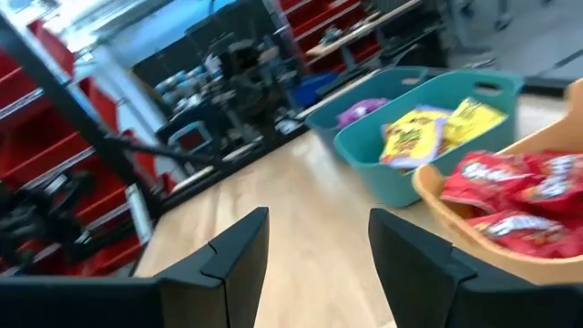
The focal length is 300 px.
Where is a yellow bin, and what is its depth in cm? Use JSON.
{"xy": [545, 271], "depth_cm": 15.8}
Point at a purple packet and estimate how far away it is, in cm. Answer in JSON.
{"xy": [361, 105], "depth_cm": 52.7}
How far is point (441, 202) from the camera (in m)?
0.271
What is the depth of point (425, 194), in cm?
24.3
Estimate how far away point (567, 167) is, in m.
0.228
